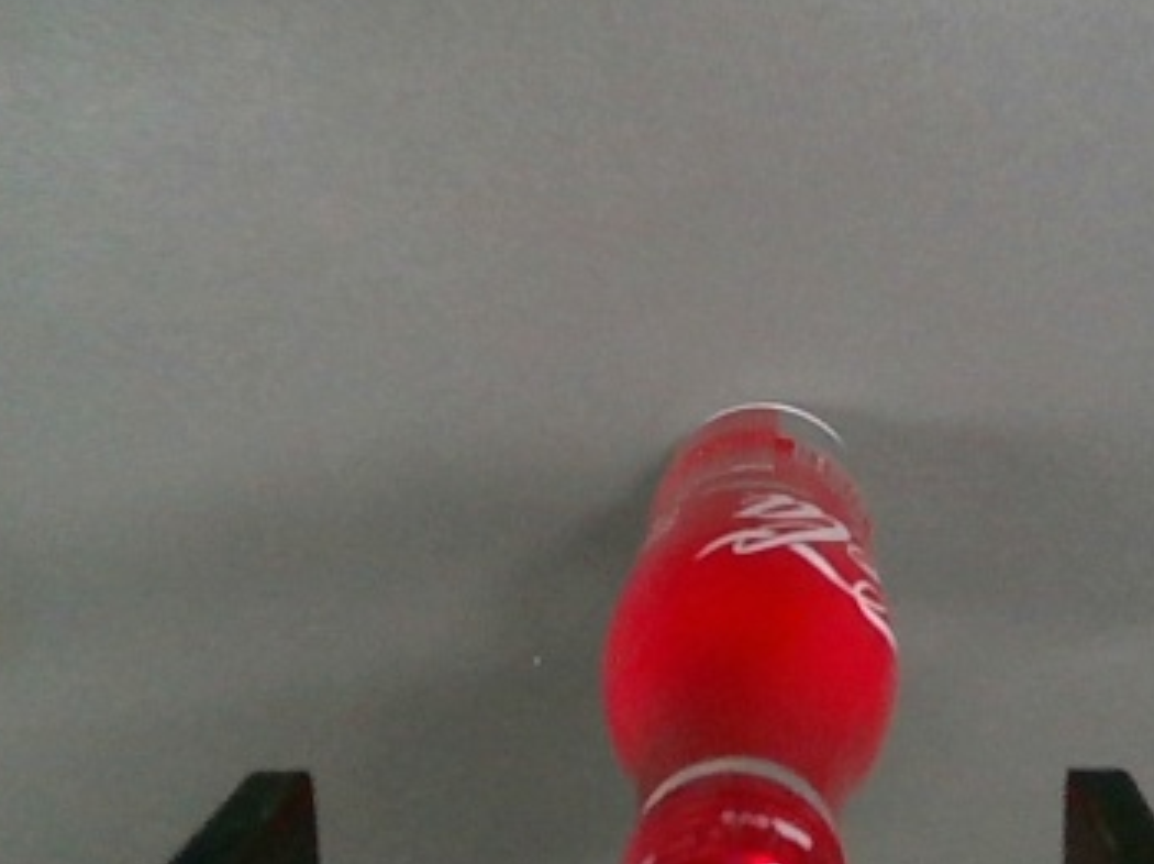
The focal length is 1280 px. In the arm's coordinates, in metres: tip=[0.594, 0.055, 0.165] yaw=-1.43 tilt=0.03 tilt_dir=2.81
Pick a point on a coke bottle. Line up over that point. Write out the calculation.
Coke bottle: pixel (750, 704)
Going straight down, the gripper lands at: (678, 782)
Offset right in the picture ≈ 0.008 m
Offset up in the picture ≈ -0.002 m
Picture right, in the arm's axes = (cos(yaw), sin(yaw)) = (cos(-1.43), sin(-1.43)) = (0.140, -0.990)
Picture up, in the arm's axes = (-sin(yaw), cos(yaw)) = (0.990, 0.140)
Move = offset right × picture right + offset up × picture up = 0.008 × (0.140, -0.990) + (-0.002) × (0.990, 0.140) = (-0.001, -0.008) m
New position = tip + move = (0.594, 0.055) + (-0.001, -0.008) = (0.593, 0.047) m
Distance to move = √((-0.001)² + (-0.008)²) = 0.008 m
Lined up before the move (within 0.02 m)? 0.008 < 0.02, so yes
